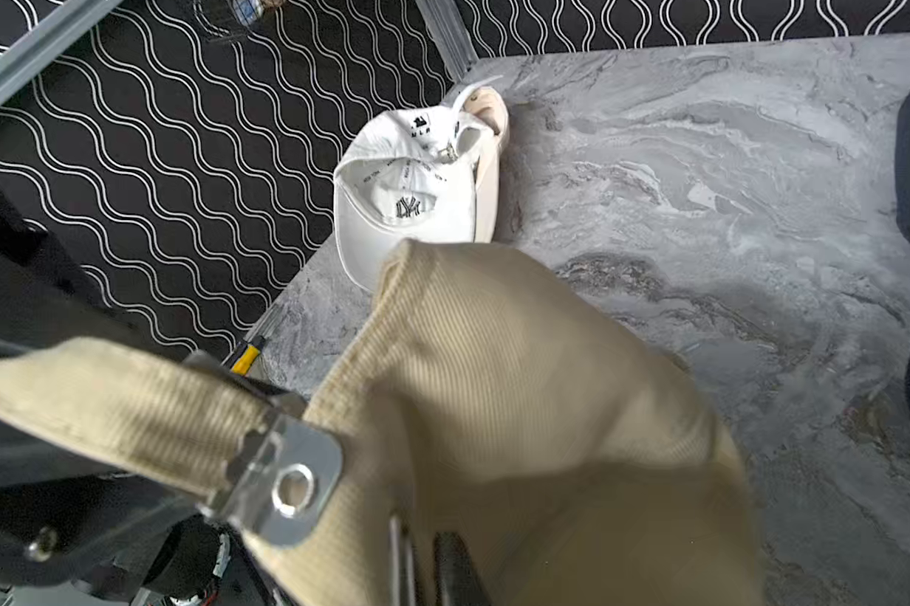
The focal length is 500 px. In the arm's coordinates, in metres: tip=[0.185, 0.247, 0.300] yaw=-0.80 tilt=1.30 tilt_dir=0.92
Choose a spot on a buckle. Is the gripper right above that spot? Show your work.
Buckle: at (289, 483)
Spot straight below the gripper: (416, 563)
Offset right in the picture ~ -0.009 m
Offset up in the picture ~ 0.004 m
Picture right, in the arm's axes = (cos(yaw), sin(yaw)) = (cos(-0.80), sin(-0.80)) = (0.697, -0.717)
Picture up, in the arm's axes = (-sin(yaw), cos(yaw)) = (0.717, 0.697)
Move = offset right * picture right + offset up * picture up = -0.009 * (0.697, -0.717) + 0.004 * (0.717, 0.697) = (-0.003, 0.009) m
Target = tip + move = (0.185, 0.247) + (-0.003, 0.009) = (0.182, 0.256) m
Distance to move = sqrt((-0.003)**2 + 0.009**2) = 0.009 m
Lined up (within 0.02 m)? 0.009 < 0.02, so yes
